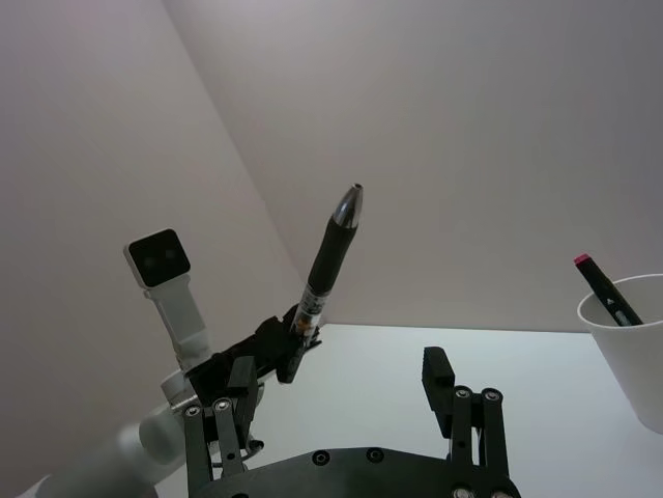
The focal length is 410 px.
the pen seen at [329, 254] depth value ... 15.5 cm
the point at [71, 321] camera distance ... 63.9 cm
the point at [375, 367] distance from viewpoint ... 69.2 cm
the point at [306, 370] depth (from camera) ... 81.3 cm
the point at [242, 420] compared to the point at [628, 181], nearer ... The point at [242, 420]
